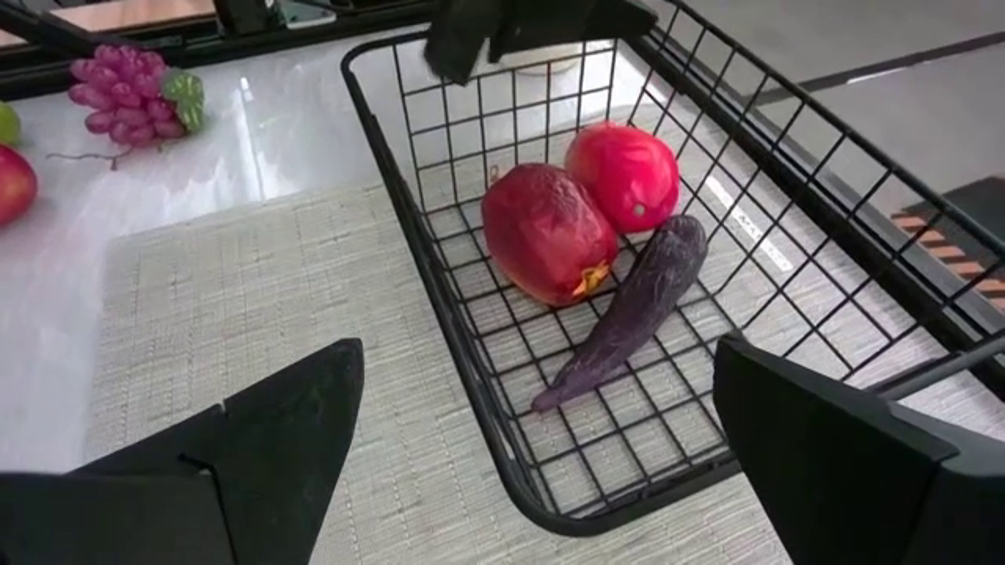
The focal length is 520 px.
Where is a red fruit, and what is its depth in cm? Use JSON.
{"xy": [624, 173], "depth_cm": 31.2}
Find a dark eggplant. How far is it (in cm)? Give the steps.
Pixel: (630, 311)
Endpoints: (607, 309), (647, 339)
Apparent span = sqrt((647 - 607)**2 + (339 - 309)**2) = 50 px
Actual span ~ 2.9 cm
Distance from the camera = focal length * actual span / apparent span = 520 * 2.9 / 50 = 30.2 cm
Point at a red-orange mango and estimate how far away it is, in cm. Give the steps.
Pixel: (547, 233)
Endpoints: (501, 176), (589, 291)
Apparent span = sqrt((589 - 501)**2 + (291 - 176)**2) = 145 px
Actual span ~ 8.6 cm
Distance from the camera = focal length * actual span / apparent span = 520 * 8.6 / 145 = 30.8 cm
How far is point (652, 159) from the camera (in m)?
0.313
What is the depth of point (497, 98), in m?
0.468
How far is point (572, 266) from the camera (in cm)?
29.4
